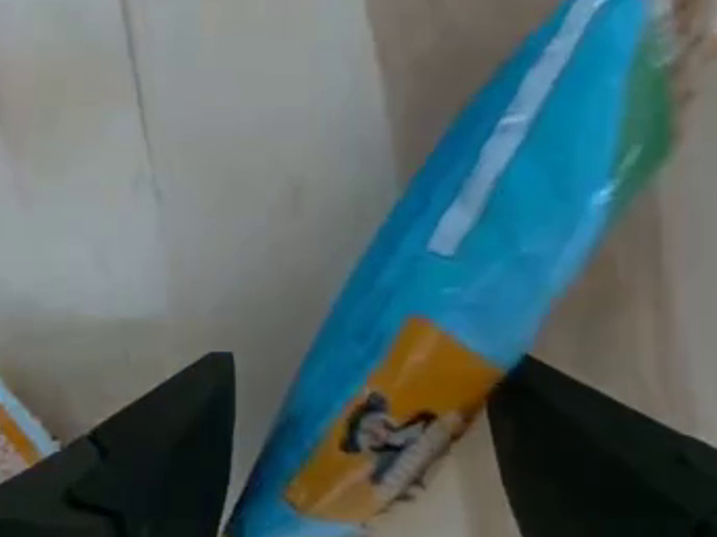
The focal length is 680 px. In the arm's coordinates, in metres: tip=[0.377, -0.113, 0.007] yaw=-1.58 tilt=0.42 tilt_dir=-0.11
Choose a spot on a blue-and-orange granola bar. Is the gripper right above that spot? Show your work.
Blue-and-orange granola bar: at (509, 217)
Going straight down, the gripper lands at: (367, 384)
Gap right in the picture: about 0.017 m
Gap up in the picture: about 0.024 m
Picture right, in the arm's axes = (cos(yaw), sin(yaw)) = (cos(-1.58), sin(-1.58)) = (-0.009, -1.000)
Picture up, in the arm's axes = (-sin(yaw), cos(yaw)) = (1.000, -0.009)
Move = gap right * picture right + gap up * picture up = 0.017 * (-0.009, -1.000) + 0.024 * (1.000, -0.009) = (0.024, -0.017) m
New position = tip + move = (0.377, -0.113) + (0.024, -0.017) = (0.401, -0.130) m
Distance to move = sqrt(0.024^2 + (-0.017)^2) = 0.029 m
Lined up (within 0.02 m)? 0.029 >= 0.02, so no
